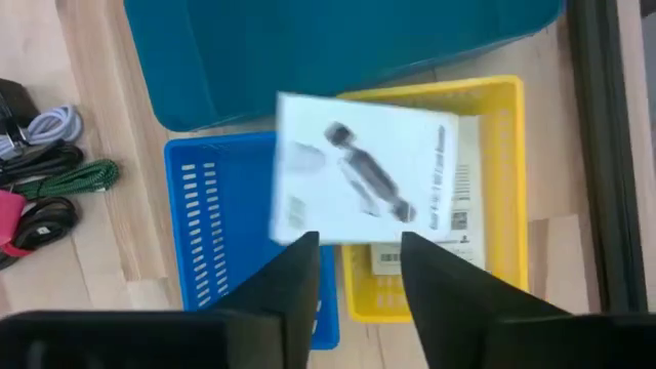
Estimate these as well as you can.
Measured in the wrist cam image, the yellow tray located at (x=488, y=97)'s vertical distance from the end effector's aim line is 0.035 meters up.
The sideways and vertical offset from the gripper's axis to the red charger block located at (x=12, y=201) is 0.284 meters left and 0.055 meters down.
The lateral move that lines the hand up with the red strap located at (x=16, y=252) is 0.301 meters left.
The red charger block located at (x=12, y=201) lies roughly 0.333 meters from the fingertips.
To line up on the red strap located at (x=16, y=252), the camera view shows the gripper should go down.
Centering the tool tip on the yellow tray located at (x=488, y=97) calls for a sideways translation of 0.090 meters right.
